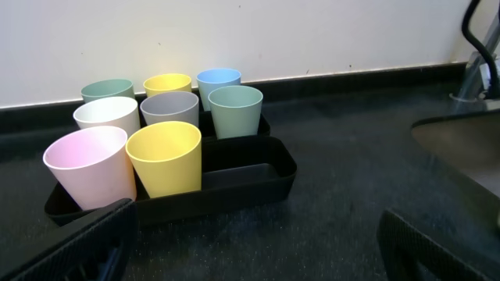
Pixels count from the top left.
In an unmirrored copy of the camera image, which side of the yellow cup at pixel (x=164, y=145) would the faucet appear on: right or left? -> Right.
Scanning upward from the bottom edge of the image, which of the pink cup at pixel (x=98, y=179) or the faucet do you hit last? -> The faucet.
Does the yellow cup at pixel (x=164, y=145) lie within pixel columns width / 2 to width? -> No.
When the pink cup at pixel (x=98, y=179) is pulled away from the faucet, which side of the pink cup at pixel (x=98, y=179) goes first, left or right? -> Left.
Would it be correct to say the pink cup at pixel (x=98, y=179) sits farther from the lens than the faucet? -> No.
Calling sorted(objects, key=lambda o: o.y) on pixel coordinates with y pointing down, which is first, the pink cup at pixel (x=98, y=179) or the faucet? -> The faucet.
